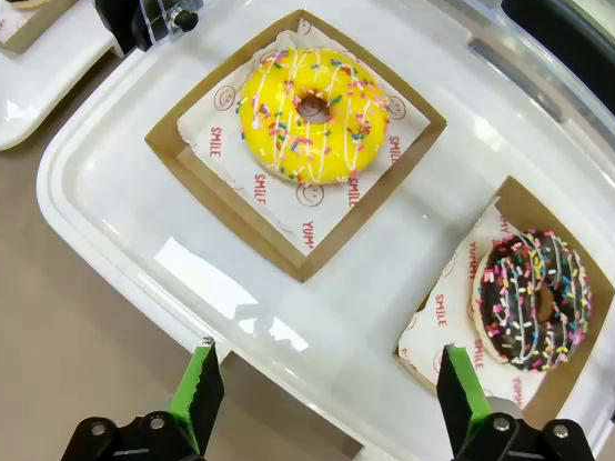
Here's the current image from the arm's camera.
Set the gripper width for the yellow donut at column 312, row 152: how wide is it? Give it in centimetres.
Somewhere near 9.1 centimetres.
